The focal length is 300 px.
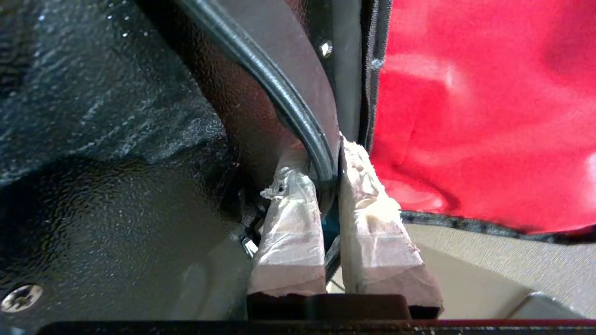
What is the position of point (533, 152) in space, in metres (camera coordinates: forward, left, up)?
(0.187, -0.147, 0.010)

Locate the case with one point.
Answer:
(93, 162)

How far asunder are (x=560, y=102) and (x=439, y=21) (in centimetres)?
8.4

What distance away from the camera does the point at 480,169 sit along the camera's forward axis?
0.201m

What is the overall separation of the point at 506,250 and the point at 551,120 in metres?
0.161

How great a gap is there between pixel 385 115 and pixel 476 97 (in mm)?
52

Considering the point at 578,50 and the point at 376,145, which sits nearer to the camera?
the point at 578,50

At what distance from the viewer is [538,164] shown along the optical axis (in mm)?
191

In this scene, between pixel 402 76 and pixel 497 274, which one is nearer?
pixel 402 76

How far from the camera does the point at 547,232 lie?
23.3cm

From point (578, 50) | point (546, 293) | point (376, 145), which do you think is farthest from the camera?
point (546, 293)

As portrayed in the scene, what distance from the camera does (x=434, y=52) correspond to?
16.2 cm

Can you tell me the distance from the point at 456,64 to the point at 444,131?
4.3 centimetres

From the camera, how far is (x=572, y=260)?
247 mm

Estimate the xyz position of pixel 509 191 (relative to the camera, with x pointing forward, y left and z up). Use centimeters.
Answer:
(20.8, -14.6, -1.6)

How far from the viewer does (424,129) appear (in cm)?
19.1

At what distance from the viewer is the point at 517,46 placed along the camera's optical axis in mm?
152

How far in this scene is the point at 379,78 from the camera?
17.4cm
